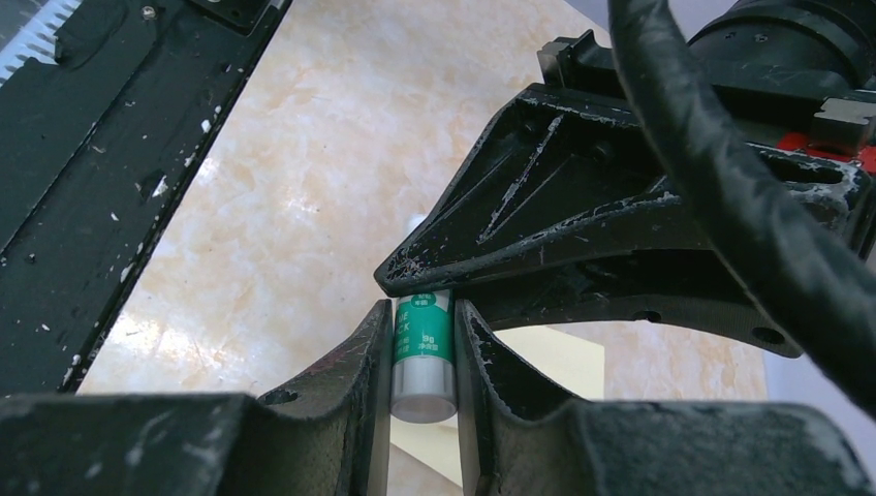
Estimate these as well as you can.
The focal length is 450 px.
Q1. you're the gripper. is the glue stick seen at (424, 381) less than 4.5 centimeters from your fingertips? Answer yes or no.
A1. Yes

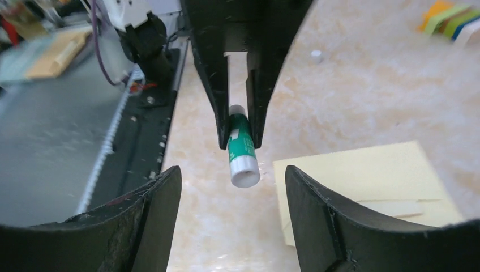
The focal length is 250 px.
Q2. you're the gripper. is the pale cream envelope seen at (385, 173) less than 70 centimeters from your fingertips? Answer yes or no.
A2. Yes

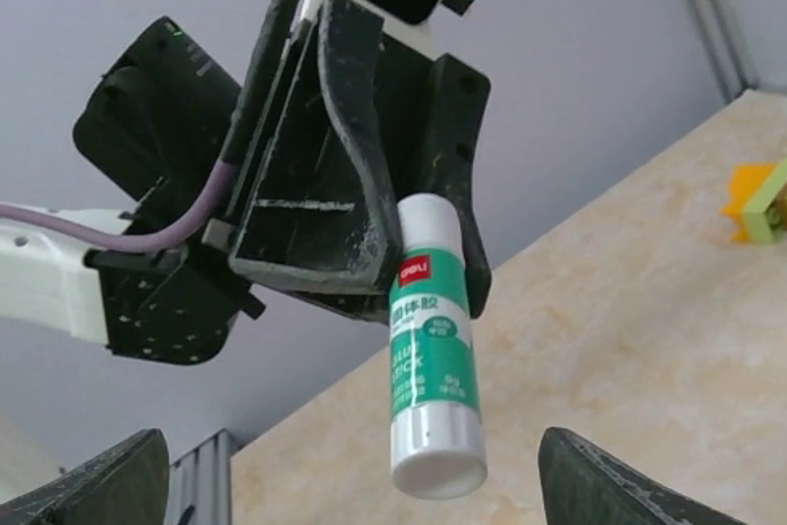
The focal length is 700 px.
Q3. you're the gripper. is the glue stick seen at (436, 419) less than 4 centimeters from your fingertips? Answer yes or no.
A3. Yes

